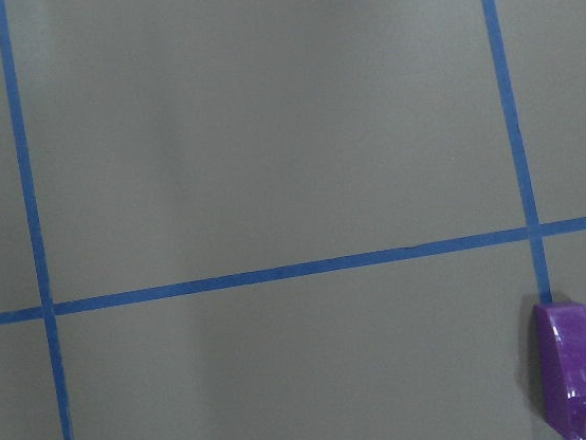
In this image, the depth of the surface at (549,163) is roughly 393mm.
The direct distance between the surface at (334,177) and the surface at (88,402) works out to 279mm.
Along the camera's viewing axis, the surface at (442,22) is 397mm out.
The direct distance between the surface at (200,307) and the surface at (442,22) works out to 304mm.
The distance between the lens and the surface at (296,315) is 402mm.
